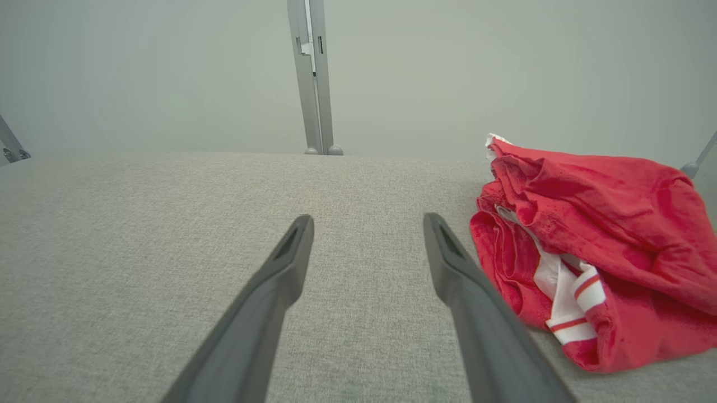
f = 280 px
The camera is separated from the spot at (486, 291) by 72 millimeters.
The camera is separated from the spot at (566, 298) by 179 millimeters.
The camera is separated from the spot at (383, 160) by 418 millimeters.
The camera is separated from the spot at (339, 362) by 170 millimeters.
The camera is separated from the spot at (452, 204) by 300 millimeters.
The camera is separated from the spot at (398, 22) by 580 millimeters.
